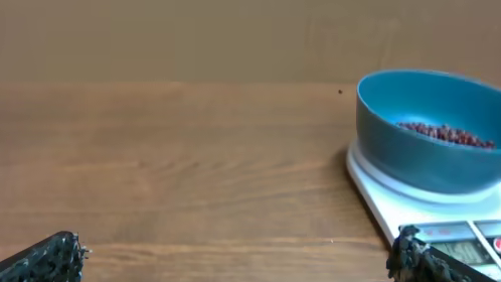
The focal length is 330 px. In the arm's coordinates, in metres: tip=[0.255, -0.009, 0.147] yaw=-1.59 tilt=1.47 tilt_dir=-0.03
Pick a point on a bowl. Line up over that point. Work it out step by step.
Bowl: at (450, 154)
Spot straight below the gripper: below the image
Error right in the image ≈ 0.171 m
Error up in the image ≈ 0.149 m
Image right, in the arm's axes = (cos(yaw), sin(yaw)) = (cos(-1.59), sin(-1.59)) = (-0.019, -1.000)
Image up, in the arm's axes = (-sin(yaw), cos(yaw)) = (1.000, -0.019)
Move = error right × image right + error up × image up = 0.171 × (-0.019, -1.000) + 0.149 × (1.000, -0.019) = (0.146, -0.174) m
Target = tip + move = (0.255, -0.009) + (0.146, -0.174) = (0.401, -0.183) m
Length of the move = √(0.146² + (-0.174)²) = 0.227 m
Lined up before the move (within 0.02 m)? 0.227 ≥ 0.02, so no
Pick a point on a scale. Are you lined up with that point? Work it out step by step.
Scale: at (466, 225)
Spot straight below the gripper: below the image
Error right in the image ≈ 0.211 m
Error up in the image ≈ 0.143 m
Image right, in the arm's axes = (cos(yaw), sin(yaw)) = (cos(-1.59), sin(-1.59)) = (-0.019, -1.000)
Image up, in the arm's axes = (-sin(yaw), cos(yaw)) = (1.000, -0.019)
Move = error right × image right + error up × image up = 0.211 × (-0.019, -1.000) + 0.143 × (1.000, -0.019) = (0.139, -0.214) m
Target = tip + move = (0.255, -0.009) + (0.139, -0.214) = (0.394, -0.223) m
Length of the move = √(0.139² + (-0.214)²) = 0.255 m
Lined up (within 0.02 m)? 0.255 ≥ 0.02, so no
